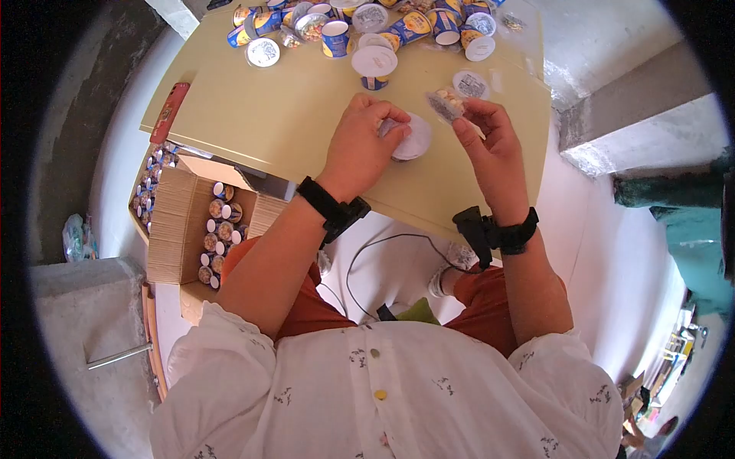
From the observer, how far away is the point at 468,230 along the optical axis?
0.293 meters

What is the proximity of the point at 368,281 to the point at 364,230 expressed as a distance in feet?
0.566

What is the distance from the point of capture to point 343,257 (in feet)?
2.565

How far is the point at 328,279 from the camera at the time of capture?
0.763m

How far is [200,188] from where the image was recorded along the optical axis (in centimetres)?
62.5

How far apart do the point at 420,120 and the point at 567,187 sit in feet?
3.206

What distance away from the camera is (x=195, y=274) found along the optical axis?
0.632 m

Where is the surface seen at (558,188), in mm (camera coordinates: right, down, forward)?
(787, -176, 830)

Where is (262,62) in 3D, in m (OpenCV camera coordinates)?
(-0.243, -0.332, 0.338)

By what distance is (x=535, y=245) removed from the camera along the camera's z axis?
0.780ft

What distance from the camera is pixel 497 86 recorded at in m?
0.362

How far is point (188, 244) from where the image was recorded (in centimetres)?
59.0

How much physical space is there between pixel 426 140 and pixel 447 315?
2.163ft

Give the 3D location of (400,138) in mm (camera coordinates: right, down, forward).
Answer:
(21, -112, 277)

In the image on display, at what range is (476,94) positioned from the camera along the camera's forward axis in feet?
1.107
